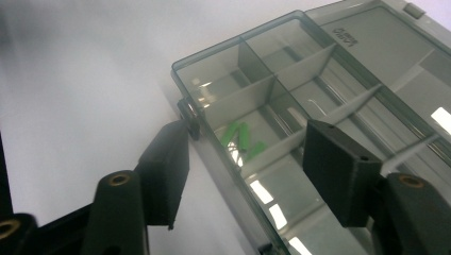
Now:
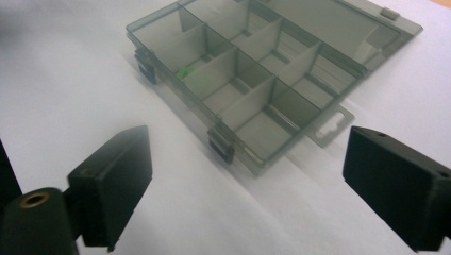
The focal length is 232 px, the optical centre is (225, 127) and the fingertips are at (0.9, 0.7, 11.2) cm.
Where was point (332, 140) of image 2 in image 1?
out of view
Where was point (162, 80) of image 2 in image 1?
[205, 135]
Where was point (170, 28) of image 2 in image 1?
[225, 62]
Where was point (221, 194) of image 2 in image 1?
out of view
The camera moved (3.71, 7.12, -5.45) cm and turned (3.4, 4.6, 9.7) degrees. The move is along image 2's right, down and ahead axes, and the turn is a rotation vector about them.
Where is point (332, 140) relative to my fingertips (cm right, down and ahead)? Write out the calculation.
In image 1: out of view, so can't triangulate
Estimated depth ≈ 20.9 cm
Right of the camera = (x − centre x) × depth / focal length = (332 − 225) × 20.9 / 232 = 9.6 cm
Down from the camera = (y − centre y) × depth / focal length = (140 − 127) × 20.9 / 232 = 1.2 cm
From the fingertips = (right, down, depth) − fingertips = (9.6, 1.2, 20.9) − (0.9, 0.7, 11.2) = (8.7, 0.5, 9.7) cm
Is that point where the fingertips would close? no
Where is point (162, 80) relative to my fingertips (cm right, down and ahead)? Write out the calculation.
In image 1: (205, 135)
Lens distortion: small
Without the rotation = (205, 135) rotated by (-3.4, -4.6, -9.7) degrees = (189, 154)
Parallax in y = 154 − 80 = 74 px
Pixels from centre = 154 − 127 = 27 px
Depth = (focal length × move down − pixels from centre × move ahead) / parallax = (232 × 7.12 − 27 × (-5.45)) / 74 = (1651.84 − (-147.15)) / 74 = 1798.99 / 74 = 24.3 cm
Right of the camera = (x − centre x) × depth / focal length = (162 − 225) × 24.3 / 232 = -6.6 cm
Down from the camera = (y − centre y) × depth / focal length = (80 − 127) × 24.3 / 232 = -4.9 cm
From the fingertips = (right, down, depth) − fingertips = (-6.6, -4.9, 24.3) − (0.9, 0.7, 11.2) = (-7.5, -5.6, 13.1) cm
Is that point where the fingertips would close? no
